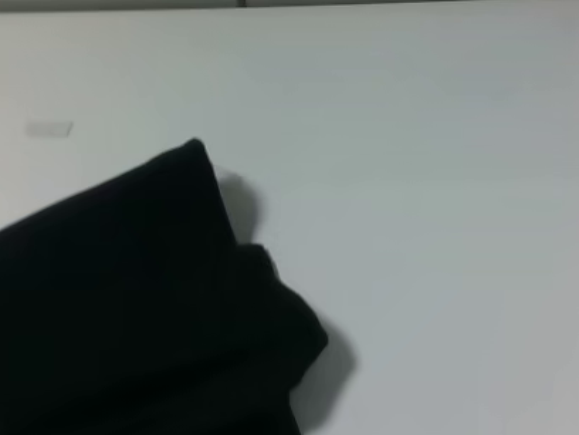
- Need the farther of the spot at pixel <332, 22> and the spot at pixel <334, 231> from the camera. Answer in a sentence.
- The spot at pixel <332, 22> is the more distant one.
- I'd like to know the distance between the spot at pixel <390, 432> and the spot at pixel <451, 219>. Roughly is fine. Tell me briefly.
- 134 millimetres
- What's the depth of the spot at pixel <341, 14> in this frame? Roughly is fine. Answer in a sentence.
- The depth is 605 millimetres.
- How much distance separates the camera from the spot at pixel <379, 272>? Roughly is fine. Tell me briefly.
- Somewhere near 487 millimetres.
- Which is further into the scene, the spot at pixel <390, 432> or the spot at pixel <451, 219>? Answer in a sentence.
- The spot at pixel <451, 219> is farther.
